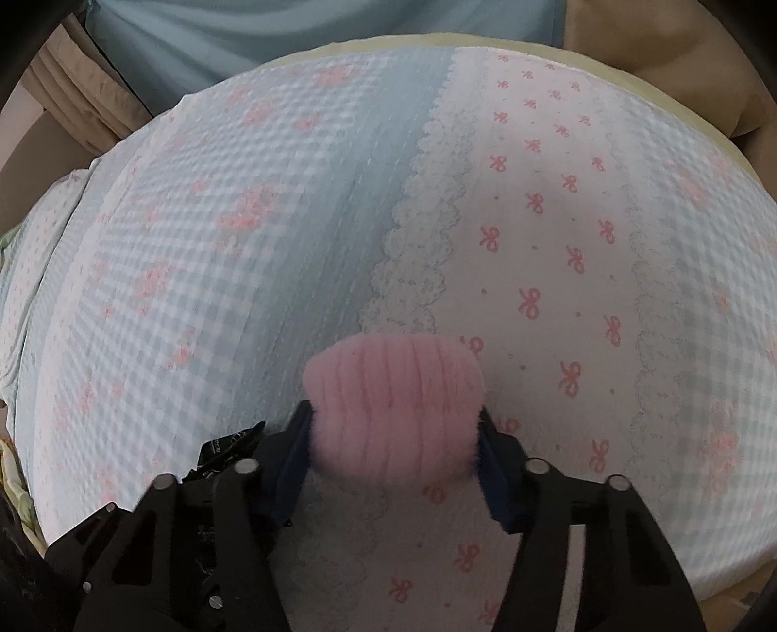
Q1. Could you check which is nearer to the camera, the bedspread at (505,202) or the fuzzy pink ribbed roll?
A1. fuzzy pink ribbed roll

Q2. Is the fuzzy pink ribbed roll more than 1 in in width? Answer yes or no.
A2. yes

